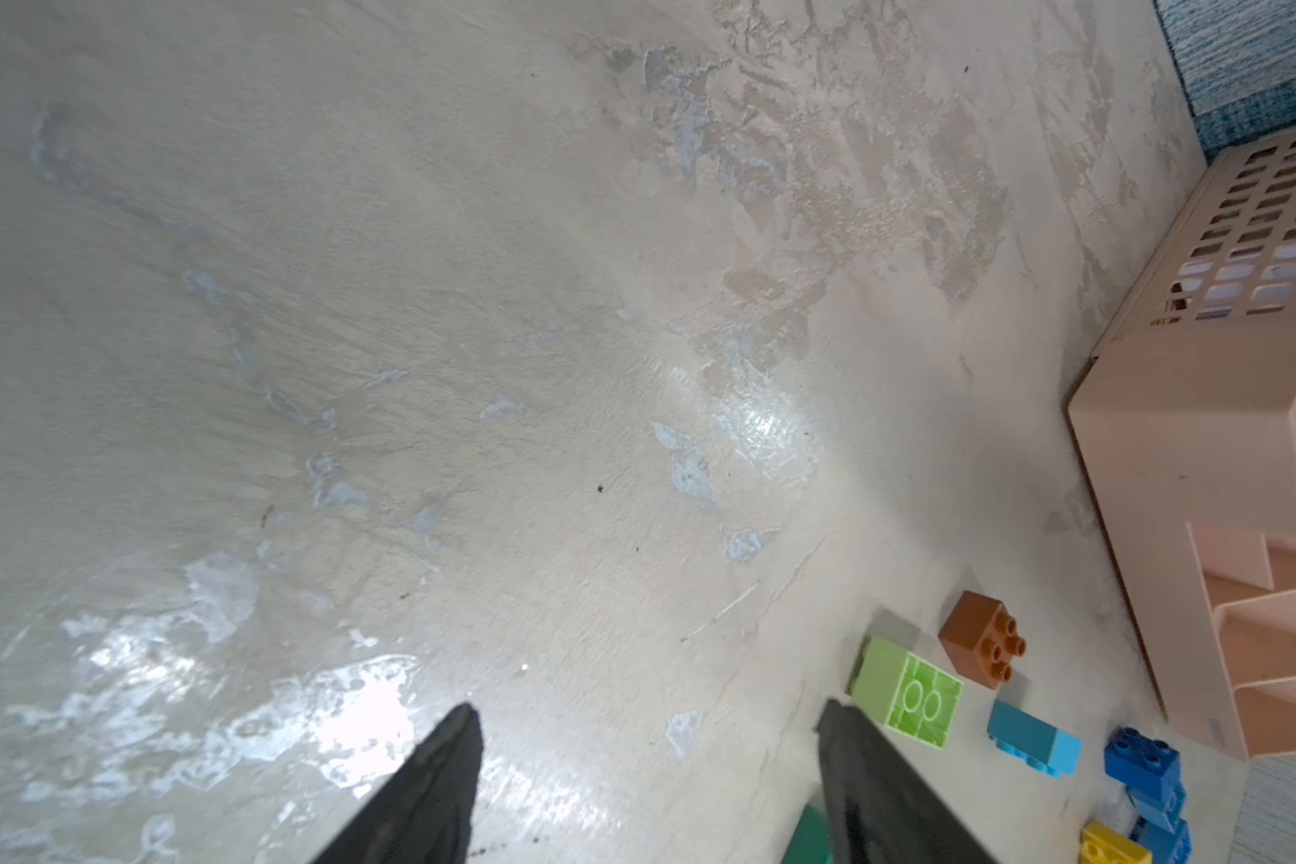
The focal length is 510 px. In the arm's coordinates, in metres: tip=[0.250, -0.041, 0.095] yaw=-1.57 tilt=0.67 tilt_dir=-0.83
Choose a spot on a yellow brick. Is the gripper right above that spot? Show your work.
Yellow brick: pixel (1112, 860)
Going straight down, the gripper lands at: (540, 606)
Error right in the image ~ 0.379 m
Error up in the image ~ -0.220 m
Image right, in the arm's axes = (cos(yaw), sin(yaw)) = (cos(-1.57), sin(-1.57)) = (0.001, -1.000)
Image up, in the arm's axes = (-sin(yaw), cos(yaw)) = (1.000, 0.001)
Move = error right * image right + error up * image up = 0.379 * (0.001, -1.000) + (-0.220) * (1.000, 0.001) = (-0.220, -0.379) m
Target = tip + move = (0.250, -0.041) + (-0.220, -0.379) = (0.030, -0.420) m
Length of the move = sqrt((-0.220)**2 + (-0.379)**2) = 0.438 m
Lined up (within 0.02 m)? 0.438 >= 0.02, so no
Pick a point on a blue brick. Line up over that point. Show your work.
Blue brick: pixel (1142, 761)
Going straight down, the gripper lands at: (540, 606)
Error right in the image ~ 0.409 m
Error up in the image ~ -0.164 m
Image right, in the arm's axes = (cos(yaw), sin(yaw)) = (cos(-1.57), sin(-1.57)) = (0.001, -1.000)
Image up, in the arm's axes = (-sin(yaw), cos(yaw)) = (1.000, 0.001)
Move = error right * image right + error up * image up = 0.409 * (0.001, -1.000) + (-0.164) * (1.000, 0.001) = (-0.164, -0.409) m
Target = tip + move = (0.250, -0.041) + (-0.164, -0.409) = (0.086, -0.450) m
Length of the move = sqrt((-0.164)**2 + (-0.409)**2) = 0.441 m
Lined up already (within 0.02 m)? 0.441 >= 0.02, so no
